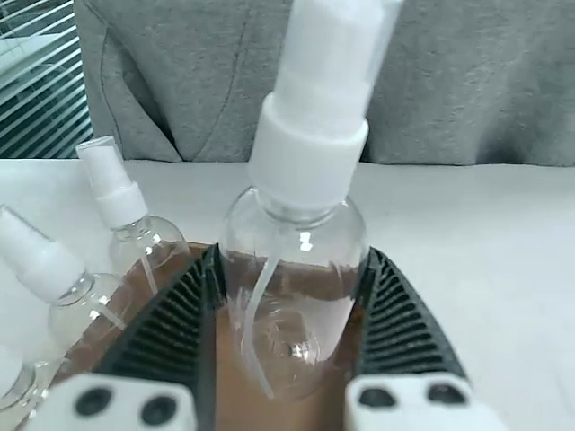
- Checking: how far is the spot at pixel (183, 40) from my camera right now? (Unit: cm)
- 33.1 cm.
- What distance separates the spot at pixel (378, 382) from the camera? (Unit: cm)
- 7.9 cm.
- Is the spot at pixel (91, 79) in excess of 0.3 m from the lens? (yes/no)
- Yes.
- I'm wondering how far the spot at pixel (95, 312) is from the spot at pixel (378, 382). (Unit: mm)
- 158 mm.
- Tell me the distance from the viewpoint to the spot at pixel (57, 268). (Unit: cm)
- 17.4 cm.
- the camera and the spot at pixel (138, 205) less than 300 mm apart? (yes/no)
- Yes.
